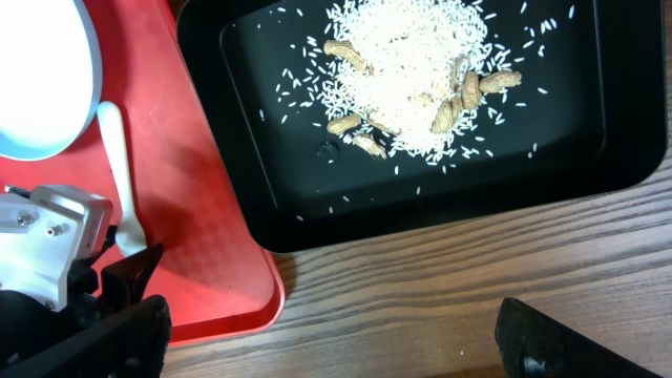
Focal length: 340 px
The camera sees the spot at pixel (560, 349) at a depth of 0.069 m.
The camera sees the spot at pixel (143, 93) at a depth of 0.283 m.
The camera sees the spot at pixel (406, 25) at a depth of 0.228 m.
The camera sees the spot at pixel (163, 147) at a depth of 0.294 m.
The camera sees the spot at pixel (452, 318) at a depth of 0.292 m.
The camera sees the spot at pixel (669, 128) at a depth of 0.200 m.
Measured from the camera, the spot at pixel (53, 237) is 0.206 m away.
